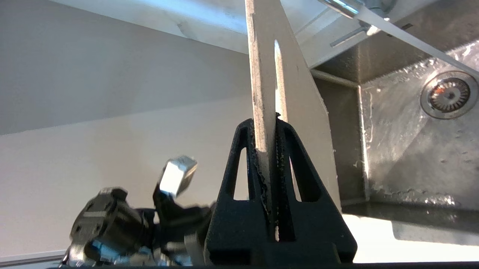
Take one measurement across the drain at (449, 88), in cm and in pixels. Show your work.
Actual span: about 11.4 cm
Edge pixels: (449, 71), (449, 118)
Apparent span = 118 - 71 = 47 px
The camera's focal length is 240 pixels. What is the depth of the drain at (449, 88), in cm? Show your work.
Depth = focal length * actual span / apparent span = 240 * 11.4 / 47 = 58.2 cm
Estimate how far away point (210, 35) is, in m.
0.708
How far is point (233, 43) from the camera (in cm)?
74.9
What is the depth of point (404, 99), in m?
0.657
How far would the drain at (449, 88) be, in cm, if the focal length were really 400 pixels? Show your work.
Depth = focal length * actual span / apparent span = 400 * 11.4 / 47 = 97.0 cm
